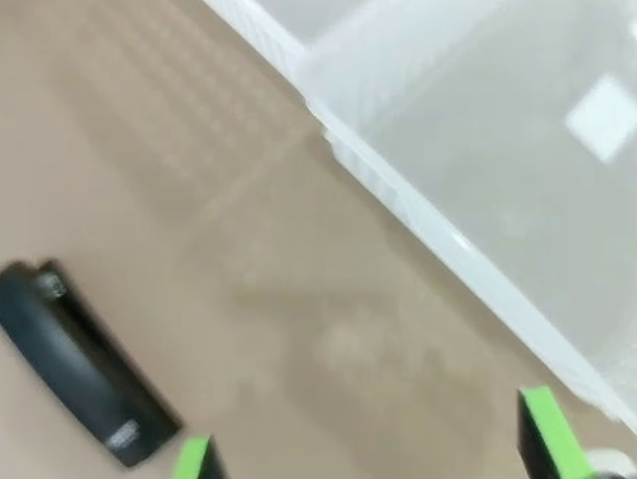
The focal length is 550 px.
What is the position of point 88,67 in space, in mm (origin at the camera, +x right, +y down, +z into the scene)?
(-141, -106, 303)

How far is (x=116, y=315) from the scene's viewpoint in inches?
10.85

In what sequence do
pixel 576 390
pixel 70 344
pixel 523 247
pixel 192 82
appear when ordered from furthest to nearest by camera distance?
pixel 192 82 → pixel 523 247 → pixel 576 390 → pixel 70 344

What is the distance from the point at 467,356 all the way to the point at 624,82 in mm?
198

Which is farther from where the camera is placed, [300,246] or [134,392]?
[300,246]

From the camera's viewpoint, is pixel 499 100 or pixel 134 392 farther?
pixel 499 100

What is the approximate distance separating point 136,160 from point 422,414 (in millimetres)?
205

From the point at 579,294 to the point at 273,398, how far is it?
17.2 centimetres

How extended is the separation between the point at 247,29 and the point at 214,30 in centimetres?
4.5

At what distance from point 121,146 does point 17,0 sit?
15.4 cm

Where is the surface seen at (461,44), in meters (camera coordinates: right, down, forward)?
(0.081, -0.114, 0.296)

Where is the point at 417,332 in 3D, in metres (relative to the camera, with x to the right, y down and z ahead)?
(0.050, 0.047, 0.272)

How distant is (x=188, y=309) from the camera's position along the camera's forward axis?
276mm

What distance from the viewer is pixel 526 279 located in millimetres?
274

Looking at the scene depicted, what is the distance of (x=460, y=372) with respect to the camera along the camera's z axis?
0.268m

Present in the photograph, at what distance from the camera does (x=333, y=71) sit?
227 millimetres

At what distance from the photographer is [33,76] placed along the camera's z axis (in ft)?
0.995

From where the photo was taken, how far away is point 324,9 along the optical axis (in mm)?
304

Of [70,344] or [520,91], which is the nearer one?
[70,344]

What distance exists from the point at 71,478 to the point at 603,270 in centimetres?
31.6

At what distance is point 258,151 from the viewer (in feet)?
0.954

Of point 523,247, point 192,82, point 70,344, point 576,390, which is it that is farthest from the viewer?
point 192,82

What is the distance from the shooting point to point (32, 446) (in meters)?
0.262
